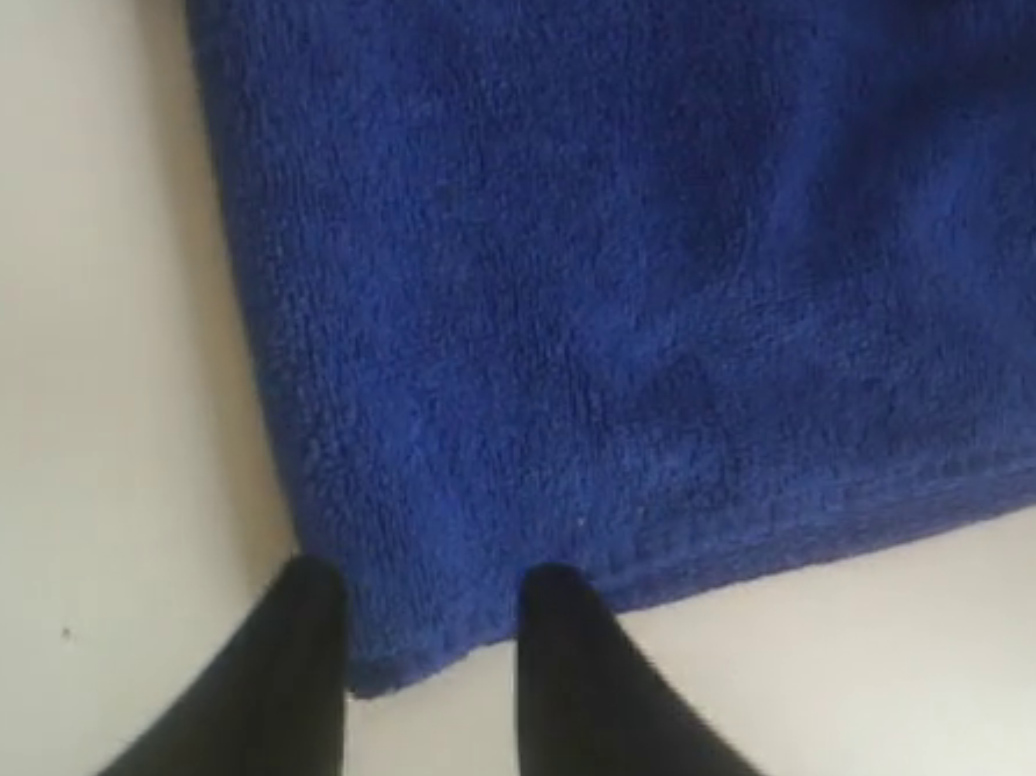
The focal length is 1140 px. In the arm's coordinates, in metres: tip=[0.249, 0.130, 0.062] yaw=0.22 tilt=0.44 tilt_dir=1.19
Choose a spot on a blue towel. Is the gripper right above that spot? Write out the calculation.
Blue towel: pixel (698, 196)
Where the gripper would land: (351, 578)
Gap right in the image: about 0.057 m
Gap up in the image: about 0.057 m
Image right, in the arm's axes = (cos(yaw), sin(yaw)) = (cos(0.22), sin(0.22)) = (0.976, 0.218)
Image up, in the arm's axes = (-sin(yaw), cos(yaw)) = (-0.218, 0.976)
Move = gap right * image right + gap up * image up = 0.057 * (0.976, 0.218) + 0.057 * (-0.218, 0.976) = (0.043, 0.068) m
New position = tip + move = (0.249, 0.130) + (0.043, 0.068) = (0.292, 0.198) m
Distance to move = sqrt(0.043^2 + 0.068^2) = 0.080 m
Lined up (within 0.02 m)? 0.080 >= 0.02, so no
